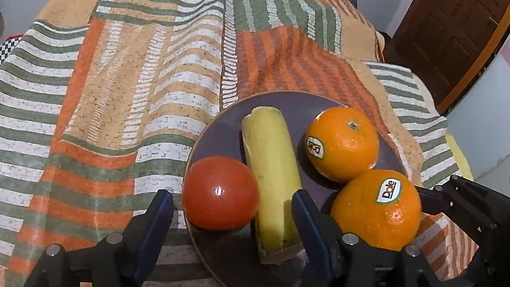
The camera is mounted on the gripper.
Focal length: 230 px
From the image, the width of the red tomato at x=219, y=193 is estimated at 1.7 inches.
Of the red tomato at x=219, y=193 and the patchwork cloth at x=92, y=118, the more remote from the camera is the patchwork cloth.
